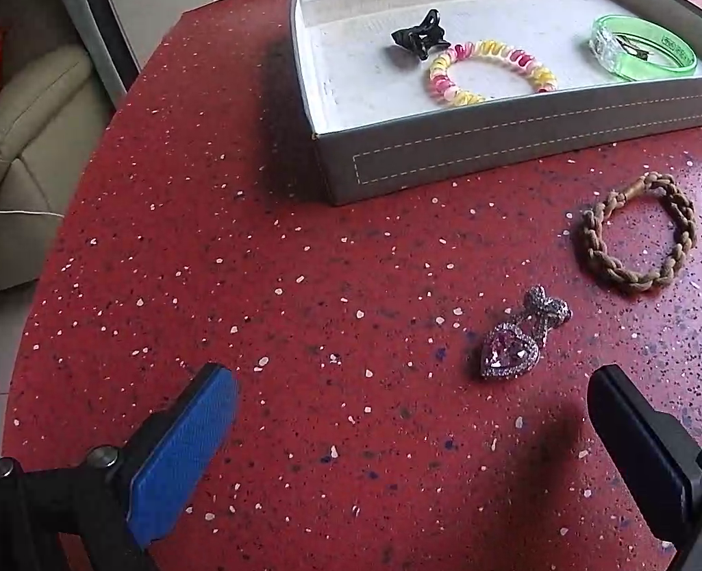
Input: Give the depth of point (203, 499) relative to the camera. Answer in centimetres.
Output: Depth: 12.2 centimetres.
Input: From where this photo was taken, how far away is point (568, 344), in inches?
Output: Maybe 4.9 inches.
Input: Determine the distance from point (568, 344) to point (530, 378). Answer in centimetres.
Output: About 1.8 centimetres, straight-line.
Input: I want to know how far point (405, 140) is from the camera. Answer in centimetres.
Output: Around 15.0 centimetres.
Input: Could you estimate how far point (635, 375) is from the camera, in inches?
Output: Around 4.4 inches.
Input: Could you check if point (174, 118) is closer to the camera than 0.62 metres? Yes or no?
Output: Yes
